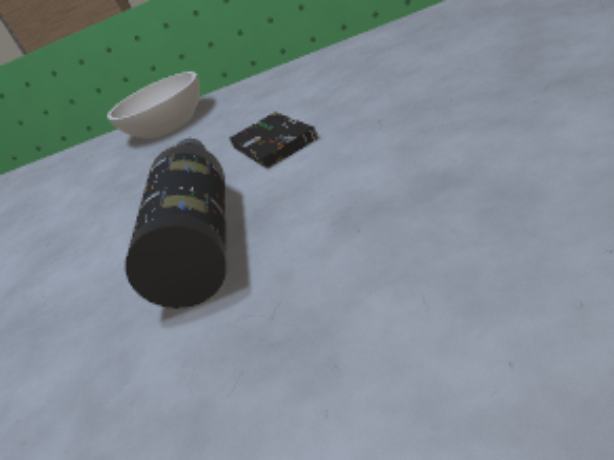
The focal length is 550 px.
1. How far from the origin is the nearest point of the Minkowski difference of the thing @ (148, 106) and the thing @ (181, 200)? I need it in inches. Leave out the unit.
6.8
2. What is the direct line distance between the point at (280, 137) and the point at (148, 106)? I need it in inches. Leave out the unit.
13.1
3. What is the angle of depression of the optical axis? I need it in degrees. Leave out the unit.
31
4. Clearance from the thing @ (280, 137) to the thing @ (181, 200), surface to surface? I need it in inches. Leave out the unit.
1.5
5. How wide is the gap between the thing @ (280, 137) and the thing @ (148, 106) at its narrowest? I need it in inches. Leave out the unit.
5.6
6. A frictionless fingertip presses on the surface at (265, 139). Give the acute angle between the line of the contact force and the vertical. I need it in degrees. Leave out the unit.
0
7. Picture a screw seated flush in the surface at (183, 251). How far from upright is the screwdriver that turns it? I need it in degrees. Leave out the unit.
90
